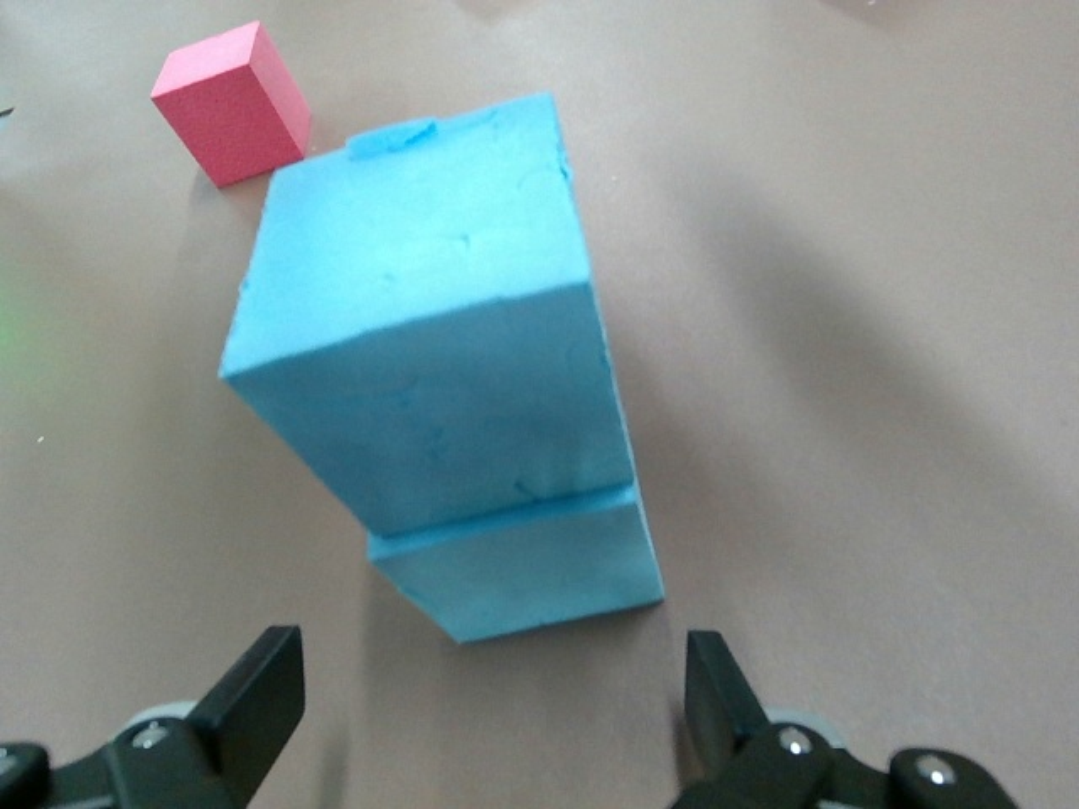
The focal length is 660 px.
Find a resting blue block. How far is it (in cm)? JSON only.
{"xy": [417, 341], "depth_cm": 10.5}
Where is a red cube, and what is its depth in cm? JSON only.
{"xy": [226, 93], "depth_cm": 36.0}
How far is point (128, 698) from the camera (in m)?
0.21
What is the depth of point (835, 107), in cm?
30.2
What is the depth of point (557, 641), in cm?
18.9
